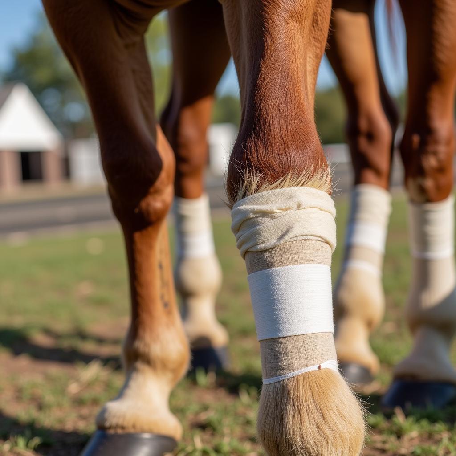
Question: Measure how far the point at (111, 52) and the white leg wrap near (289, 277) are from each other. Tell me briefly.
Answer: roughly 0.48 metres

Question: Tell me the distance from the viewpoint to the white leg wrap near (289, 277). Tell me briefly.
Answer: It's roughly 1.03 metres from the lens.

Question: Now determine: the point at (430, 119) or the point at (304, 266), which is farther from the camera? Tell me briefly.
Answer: The point at (430, 119), I'd say.

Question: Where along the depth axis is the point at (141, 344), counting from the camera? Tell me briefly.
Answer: About 1.41 metres from the camera.

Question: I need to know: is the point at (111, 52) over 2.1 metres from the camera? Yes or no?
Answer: no

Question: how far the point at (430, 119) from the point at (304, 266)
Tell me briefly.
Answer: About 0.59 metres.

